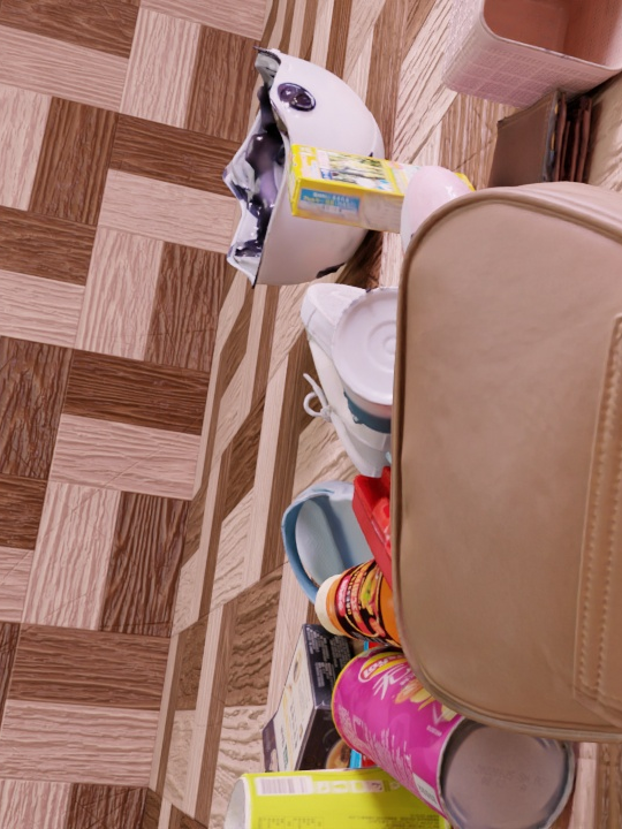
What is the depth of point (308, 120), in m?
1.044
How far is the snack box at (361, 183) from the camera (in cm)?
78.0
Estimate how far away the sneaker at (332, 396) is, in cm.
88.9
